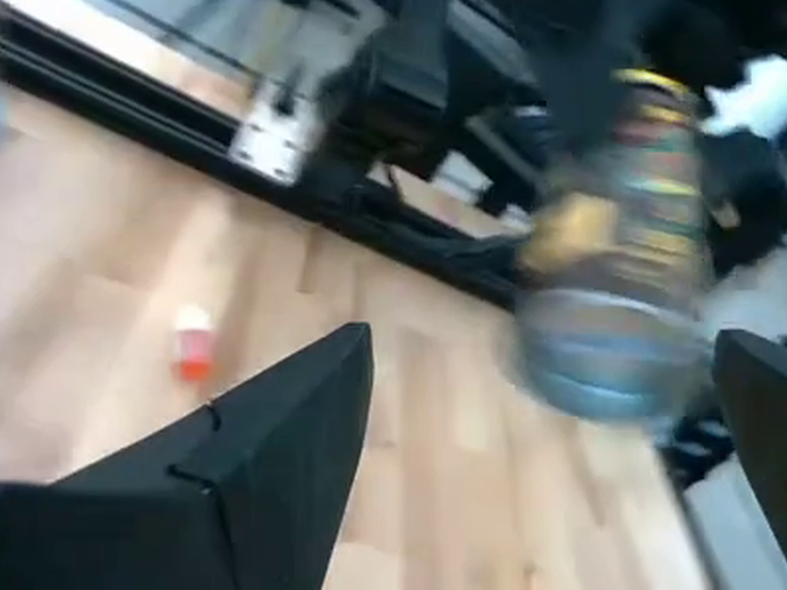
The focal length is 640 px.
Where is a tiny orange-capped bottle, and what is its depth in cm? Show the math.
Pixel: (196, 336)
Edge pixels: (195, 306), (195, 381)
Size in pixels = 381 - 306 = 75 px
Real size ≈ 4.5 cm
Distance = focal length · real size / size in pixels = 640 · 4.5 / 75 = 38.4 cm
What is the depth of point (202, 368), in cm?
35.9
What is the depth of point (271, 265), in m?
0.474
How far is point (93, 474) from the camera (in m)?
0.060
